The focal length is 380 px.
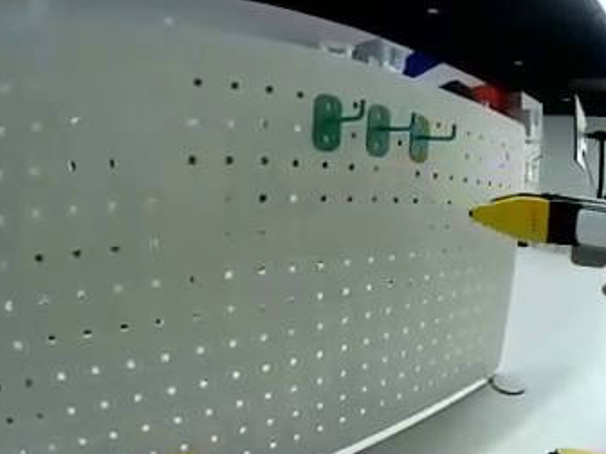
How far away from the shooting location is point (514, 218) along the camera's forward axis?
199 millimetres

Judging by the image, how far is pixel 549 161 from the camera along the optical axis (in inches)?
179.31

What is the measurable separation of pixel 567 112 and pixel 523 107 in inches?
36.82

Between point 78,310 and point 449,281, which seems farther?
point 449,281

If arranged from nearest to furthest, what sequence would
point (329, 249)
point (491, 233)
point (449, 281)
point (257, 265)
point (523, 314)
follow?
point (257, 265)
point (329, 249)
point (449, 281)
point (491, 233)
point (523, 314)

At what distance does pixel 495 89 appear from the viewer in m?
4.106

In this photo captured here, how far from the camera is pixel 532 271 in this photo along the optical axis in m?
1.257

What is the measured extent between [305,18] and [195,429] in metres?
3.360

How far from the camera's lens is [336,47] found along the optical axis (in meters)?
2.640

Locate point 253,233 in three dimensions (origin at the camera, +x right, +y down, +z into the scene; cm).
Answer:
(-3.5, 0.4, 26.9)

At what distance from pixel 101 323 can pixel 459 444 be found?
0.369 meters

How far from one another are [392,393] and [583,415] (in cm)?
27.8

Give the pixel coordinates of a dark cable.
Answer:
(507, 391)

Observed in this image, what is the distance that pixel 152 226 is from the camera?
0.231 meters

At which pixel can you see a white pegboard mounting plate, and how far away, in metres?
(150, 276), 0.234 metres

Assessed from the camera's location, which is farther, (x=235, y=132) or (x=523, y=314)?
(x=523, y=314)

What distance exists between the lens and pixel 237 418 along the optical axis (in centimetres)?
27.4

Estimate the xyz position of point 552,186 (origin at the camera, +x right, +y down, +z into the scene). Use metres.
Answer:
(3.414, -0.684, 4.490)

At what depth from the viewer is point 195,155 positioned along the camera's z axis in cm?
24.1
